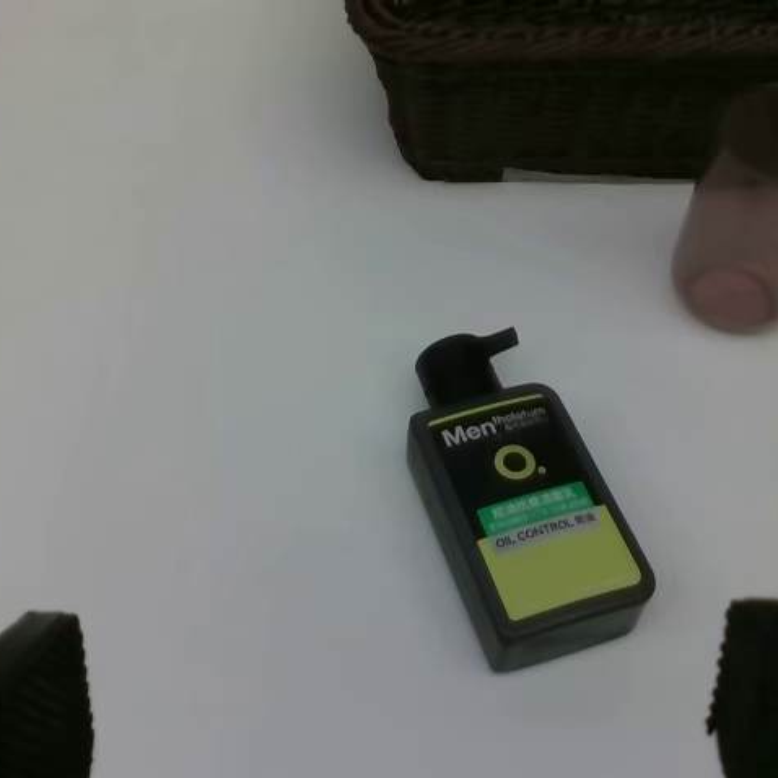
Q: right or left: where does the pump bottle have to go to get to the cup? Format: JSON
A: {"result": "right"}
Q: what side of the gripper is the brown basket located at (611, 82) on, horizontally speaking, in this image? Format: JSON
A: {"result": "right"}
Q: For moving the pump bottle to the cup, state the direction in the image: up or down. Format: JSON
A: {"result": "up"}
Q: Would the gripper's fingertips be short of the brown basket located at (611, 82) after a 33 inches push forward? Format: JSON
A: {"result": false}
